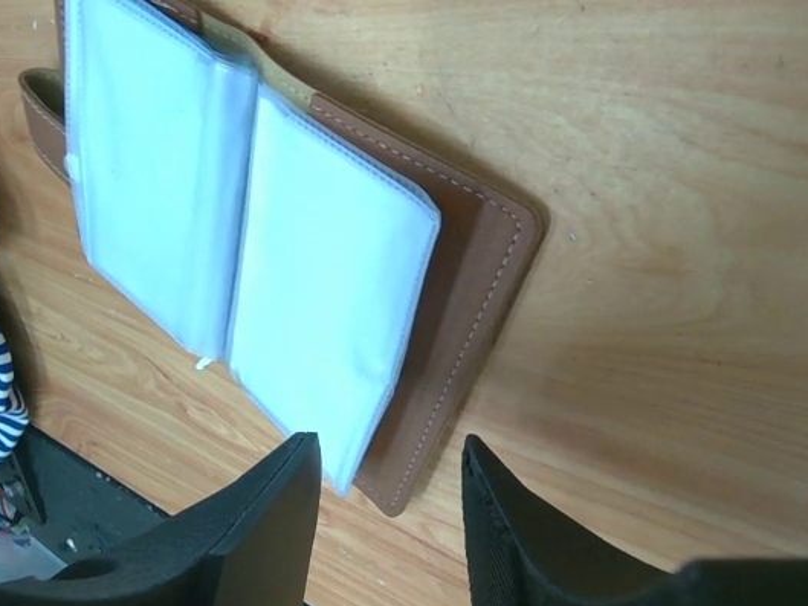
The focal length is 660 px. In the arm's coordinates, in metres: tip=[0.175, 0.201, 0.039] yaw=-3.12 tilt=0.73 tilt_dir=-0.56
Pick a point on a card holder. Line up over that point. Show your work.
Card holder: pixel (257, 232)
Going straight down, the gripper lands at: (443, 404)
Gap right in the image ≈ -0.054 m
Gap up in the image ≈ 0.036 m
Image right, in the arm's axes = (cos(yaw), sin(yaw)) = (cos(-3.12), sin(-3.12)) = (-1.000, -0.022)
Image up, in the arm's axes = (-sin(yaw), cos(yaw)) = (0.022, -1.000)
Move = gap right × image right + gap up × image up = -0.054 × (-1.000, -0.022) + 0.036 × (0.022, -1.000) = (0.055, -0.035) m
Goal = tip + move = (0.175, 0.201) + (0.055, -0.035) = (0.230, 0.166) m
Distance to move = √(0.055² + (-0.035)²) = 0.065 m
Lined up before moving (within 0.02 m)? 0.065 ≥ 0.02, so no
